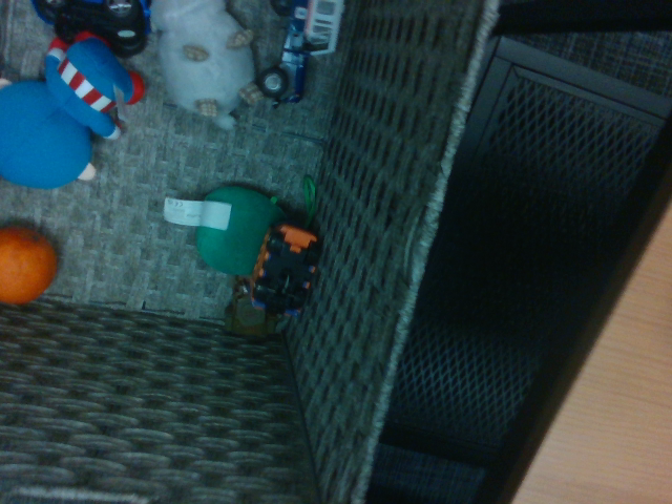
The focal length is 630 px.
> Estimate how far from the lens the surface at (604, 350) is. Round it.
about 0.25 meters
> Estimate, in the real 3D scene, the distance from the surface at (521, 474) to the surface at (601, 419). Round it.
about 0.04 meters
> Report the depth value at the surface at (521, 474). Round it.
about 0.27 meters
> Is the surface at (601, 419) out past 0.42 meters from the camera? Reply YES or NO.
NO
